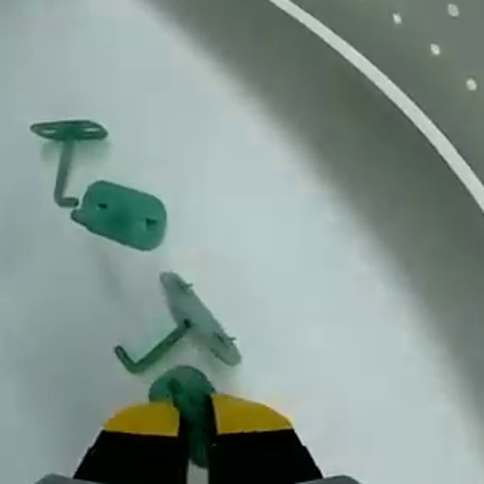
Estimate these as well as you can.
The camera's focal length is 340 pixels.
Q1. If the green mounting plate @ (130,218) were slid sideways to the nearer side edge of the photo, which edge would it reach, right or left?
A1. Left

Q2. Sharing only one half of the picture, right or left, which half would mostly show the green mounting plate @ (130,218)?
A2. Left

